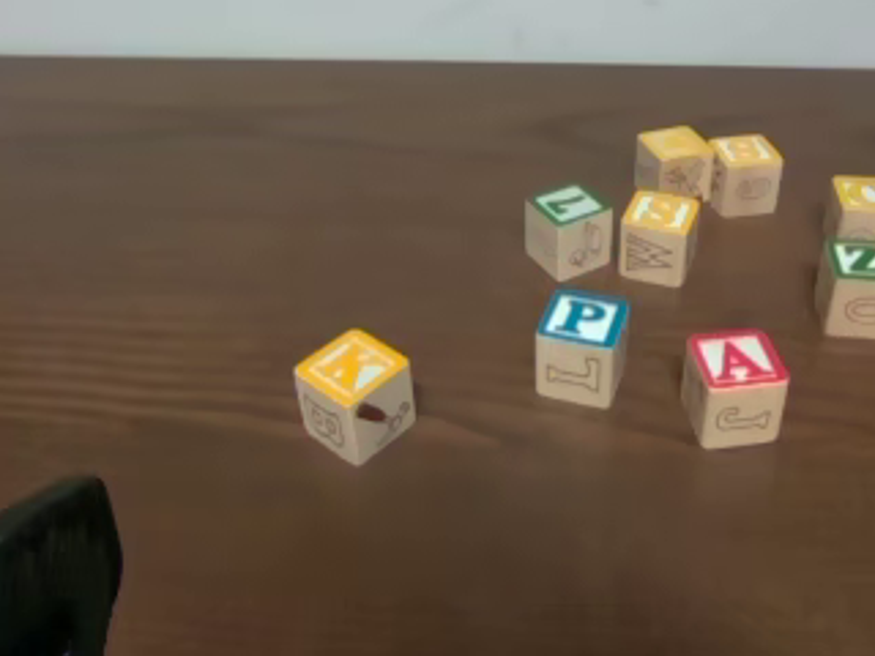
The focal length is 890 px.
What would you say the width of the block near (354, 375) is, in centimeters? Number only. 4.6
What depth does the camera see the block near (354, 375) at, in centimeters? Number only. 31.0
